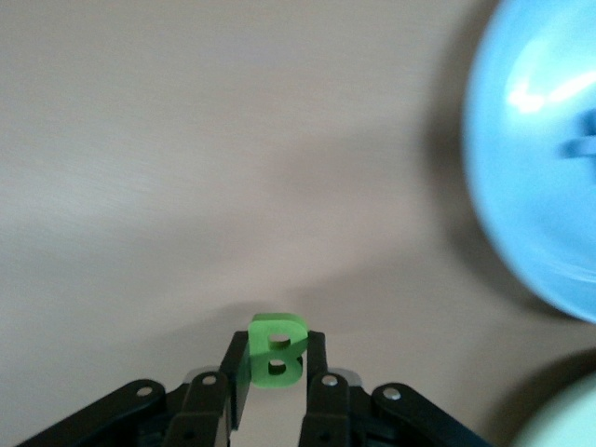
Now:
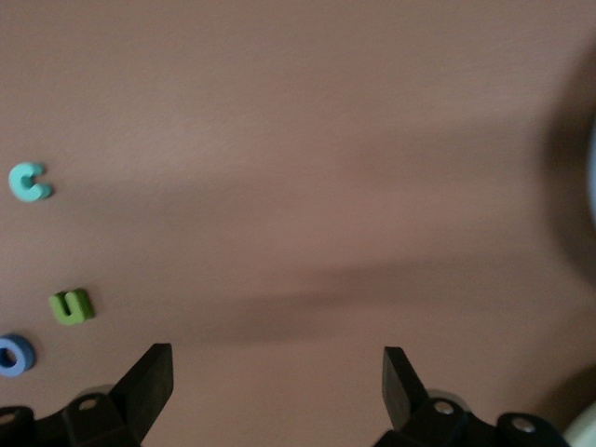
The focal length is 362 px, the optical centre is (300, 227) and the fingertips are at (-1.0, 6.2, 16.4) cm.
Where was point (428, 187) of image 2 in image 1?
[346, 205]
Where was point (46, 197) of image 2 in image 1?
out of view
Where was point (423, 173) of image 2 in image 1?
[337, 190]
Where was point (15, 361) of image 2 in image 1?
out of view
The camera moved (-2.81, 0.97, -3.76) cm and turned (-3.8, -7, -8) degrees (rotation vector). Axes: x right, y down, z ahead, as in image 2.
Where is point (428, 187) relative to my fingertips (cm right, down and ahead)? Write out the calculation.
Match in image 1: (346, 205)
Lens distortion: small
Without the rotation = (346, 205) rotated by (3.8, 7, 8) degrees = (397, 190)
Parallax in x = 397 - 428 = -31 px
Pixels from centre = 397 - 300 = 97 px
Depth = (focal length * move right - pixels from centre * move ahead) / parallax = (362 * (-2.81) - 97 * (-3.76)) / (-31) = (-1017.22 - (-364.72)) / (-31) = -652.5 / (-31) = 21.0 cm
Right of the camera = (x - centre x) * depth / focal length = (428 - 300) * 21.0 / 362 = 7.4 cm
Down from the camera = (y - centre y) * depth / focal length = (187 - 227) * 21.0 / 362 = -2.3 cm
From the fingertips = (right, down, depth) - fingertips = (7.4, -2.3, 21.0) - (-1.0, 6.2, 16.4) = (8.4, -8.5, 4.6) cm
Between the fingers? no
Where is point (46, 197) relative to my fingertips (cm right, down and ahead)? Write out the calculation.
Match in image 1: out of view, so can't triangulate
Depth by eye: about 25.2 cm
Right of the camera: about -18.0 cm
Down from the camera: about -2.1 cm
From the fingertips = (right, down, depth) - fingertips = (-18.0, -2.1, 25.2) - (-1.0, 6.2, 16.4) = (-17.0, -8.3, 8.8) cm
Between the fingers? no
